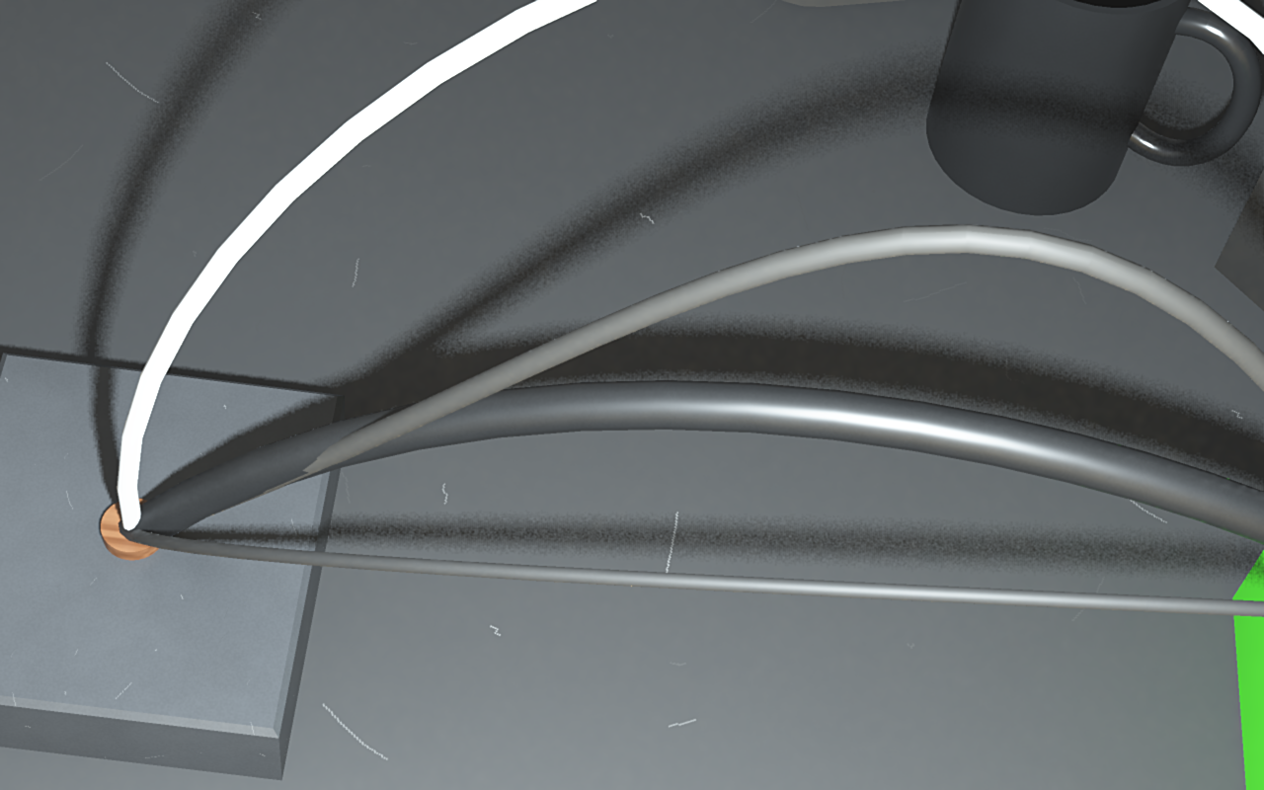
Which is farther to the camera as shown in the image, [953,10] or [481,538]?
[953,10]

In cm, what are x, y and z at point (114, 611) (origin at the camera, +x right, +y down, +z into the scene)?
(-15.6, 6.5, 68.8)

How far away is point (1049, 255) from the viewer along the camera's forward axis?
50.9cm

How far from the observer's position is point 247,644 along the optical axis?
2.250ft

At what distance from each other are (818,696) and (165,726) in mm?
206

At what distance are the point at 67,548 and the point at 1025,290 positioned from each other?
354 millimetres

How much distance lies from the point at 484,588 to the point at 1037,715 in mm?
183

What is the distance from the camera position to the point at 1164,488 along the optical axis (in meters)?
0.596

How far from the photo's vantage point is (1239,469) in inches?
31.38

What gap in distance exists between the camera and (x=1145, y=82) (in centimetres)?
80.5

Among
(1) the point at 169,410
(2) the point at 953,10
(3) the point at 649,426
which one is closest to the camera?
(3) the point at 649,426

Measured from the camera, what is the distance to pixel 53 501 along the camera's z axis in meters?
0.707

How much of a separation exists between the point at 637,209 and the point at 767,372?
0.083m

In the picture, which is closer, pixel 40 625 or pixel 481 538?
pixel 40 625

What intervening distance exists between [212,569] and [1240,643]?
1.093 feet

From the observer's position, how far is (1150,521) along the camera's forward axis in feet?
2.564

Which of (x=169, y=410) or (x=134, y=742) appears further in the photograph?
(x=169, y=410)

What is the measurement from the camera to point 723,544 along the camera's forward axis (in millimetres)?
760

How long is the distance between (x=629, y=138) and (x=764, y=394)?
273mm

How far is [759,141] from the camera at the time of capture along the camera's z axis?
0.860 m

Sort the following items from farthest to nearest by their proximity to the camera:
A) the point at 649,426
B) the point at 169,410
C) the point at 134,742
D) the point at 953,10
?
the point at 953,10
the point at 169,410
the point at 134,742
the point at 649,426

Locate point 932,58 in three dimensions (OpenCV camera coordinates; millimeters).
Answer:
(117, -131, 893)

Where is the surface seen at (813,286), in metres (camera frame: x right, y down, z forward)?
(0.065, -0.039, 0.824)
